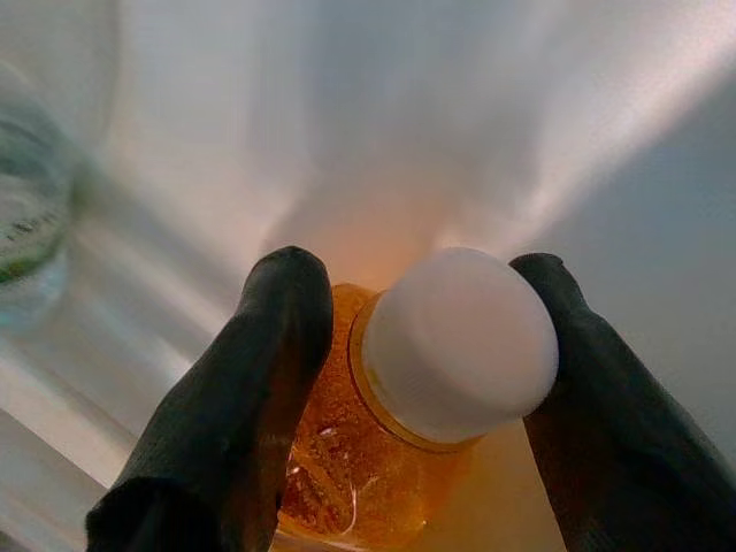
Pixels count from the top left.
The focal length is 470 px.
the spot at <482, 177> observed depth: 4.4 inches
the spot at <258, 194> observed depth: 5.0 inches
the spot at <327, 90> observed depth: 4.4 inches
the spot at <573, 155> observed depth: 4.2 inches
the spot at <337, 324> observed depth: 3.4 inches
